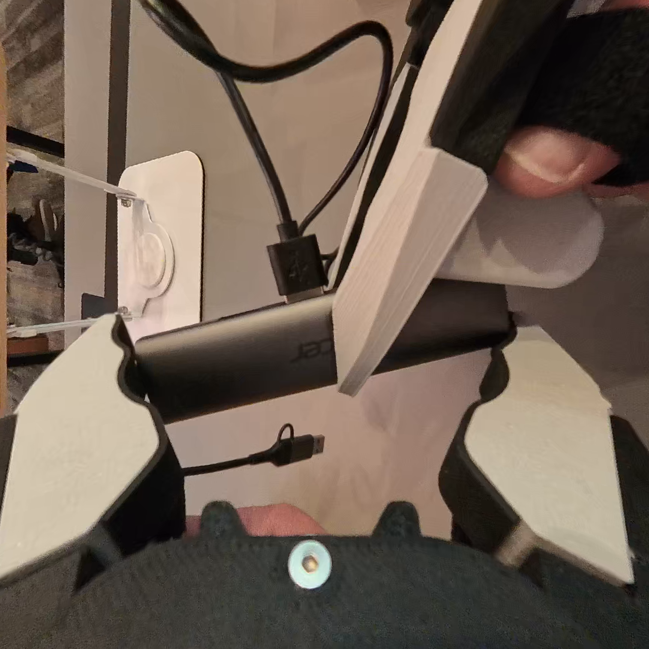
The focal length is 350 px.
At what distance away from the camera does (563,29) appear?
67 mm

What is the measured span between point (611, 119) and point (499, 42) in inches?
1.04

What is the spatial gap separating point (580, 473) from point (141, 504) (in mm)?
82

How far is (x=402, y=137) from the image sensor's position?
0.083m

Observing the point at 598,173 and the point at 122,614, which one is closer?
the point at 122,614

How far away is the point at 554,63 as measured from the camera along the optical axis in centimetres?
6.7

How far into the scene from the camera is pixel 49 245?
1.675 metres

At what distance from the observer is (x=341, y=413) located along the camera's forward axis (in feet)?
0.899

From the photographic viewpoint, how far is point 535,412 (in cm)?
7.9

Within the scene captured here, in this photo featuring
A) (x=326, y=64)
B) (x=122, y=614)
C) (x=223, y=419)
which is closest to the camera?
(x=122, y=614)

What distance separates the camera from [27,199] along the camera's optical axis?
95.81 inches

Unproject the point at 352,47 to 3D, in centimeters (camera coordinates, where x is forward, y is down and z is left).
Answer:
(25.1, -20.0, -1.9)

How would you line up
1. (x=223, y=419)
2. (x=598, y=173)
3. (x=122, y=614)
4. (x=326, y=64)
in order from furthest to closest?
(x=223, y=419) → (x=326, y=64) → (x=598, y=173) → (x=122, y=614)

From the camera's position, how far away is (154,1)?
79 millimetres

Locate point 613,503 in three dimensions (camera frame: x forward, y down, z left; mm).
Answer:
(62, 31, -50)

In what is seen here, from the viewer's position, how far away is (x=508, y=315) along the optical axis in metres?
0.106

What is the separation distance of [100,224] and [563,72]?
0.546m

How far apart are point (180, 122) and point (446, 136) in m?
0.388

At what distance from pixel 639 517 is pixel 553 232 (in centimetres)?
6.2

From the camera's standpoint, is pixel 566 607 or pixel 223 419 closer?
pixel 566 607

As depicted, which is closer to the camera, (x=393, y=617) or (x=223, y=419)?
(x=393, y=617)

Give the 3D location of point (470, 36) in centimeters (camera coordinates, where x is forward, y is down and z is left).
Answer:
(6.2, -5.1, -2.6)

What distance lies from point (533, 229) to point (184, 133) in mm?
382
